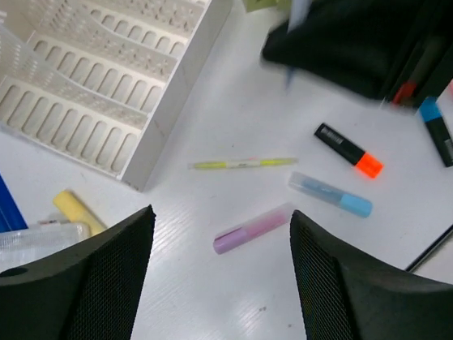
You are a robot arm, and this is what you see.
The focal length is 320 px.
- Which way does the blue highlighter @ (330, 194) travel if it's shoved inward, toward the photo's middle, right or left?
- left
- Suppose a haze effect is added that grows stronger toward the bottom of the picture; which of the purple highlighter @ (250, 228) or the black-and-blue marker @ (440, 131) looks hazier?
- the purple highlighter
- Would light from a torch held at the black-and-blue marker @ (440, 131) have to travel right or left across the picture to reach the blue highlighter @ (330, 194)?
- left
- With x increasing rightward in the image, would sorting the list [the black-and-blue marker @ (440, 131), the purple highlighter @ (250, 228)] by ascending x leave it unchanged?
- no
